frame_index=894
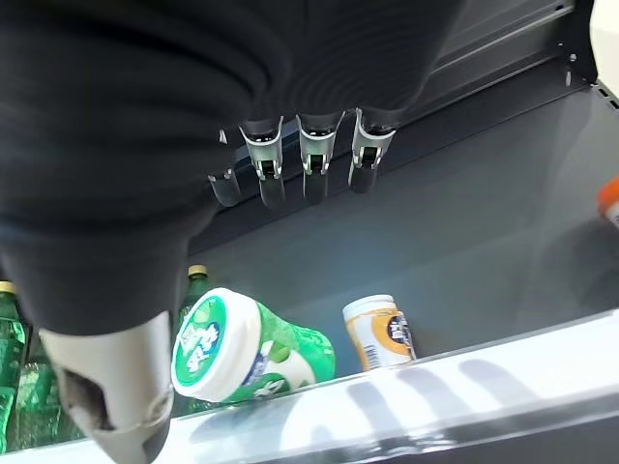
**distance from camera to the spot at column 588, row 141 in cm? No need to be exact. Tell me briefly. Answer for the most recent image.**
I'd say 39 cm.

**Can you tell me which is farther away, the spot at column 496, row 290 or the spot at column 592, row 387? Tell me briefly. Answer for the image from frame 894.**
The spot at column 496, row 290.

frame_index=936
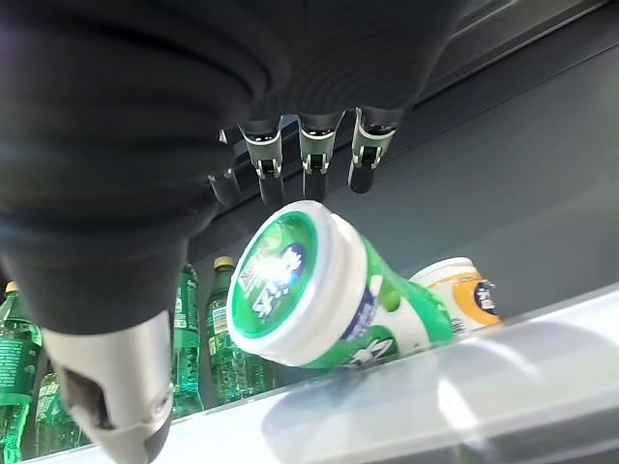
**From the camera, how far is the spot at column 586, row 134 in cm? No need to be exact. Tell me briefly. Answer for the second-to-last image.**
Depth: 40 cm.

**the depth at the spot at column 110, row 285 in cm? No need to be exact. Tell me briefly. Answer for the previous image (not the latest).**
Close to 6 cm.

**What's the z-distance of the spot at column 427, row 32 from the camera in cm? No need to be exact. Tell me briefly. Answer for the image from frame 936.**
About 6 cm.

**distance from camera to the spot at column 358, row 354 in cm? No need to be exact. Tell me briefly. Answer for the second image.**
Close to 13 cm.

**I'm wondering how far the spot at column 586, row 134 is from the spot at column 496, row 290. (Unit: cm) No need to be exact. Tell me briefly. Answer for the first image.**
I get 24 cm.

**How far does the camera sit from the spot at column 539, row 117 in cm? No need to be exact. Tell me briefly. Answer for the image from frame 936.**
Around 39 cm.

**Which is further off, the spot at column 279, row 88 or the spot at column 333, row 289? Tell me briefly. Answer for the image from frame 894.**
Probably the spot at column 333, row 289.

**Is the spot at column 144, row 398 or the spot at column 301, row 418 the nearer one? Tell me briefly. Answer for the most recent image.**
The spot at column 144, row 398.

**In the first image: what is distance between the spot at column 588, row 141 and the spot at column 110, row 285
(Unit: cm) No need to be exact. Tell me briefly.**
The distance is about 56 cm.

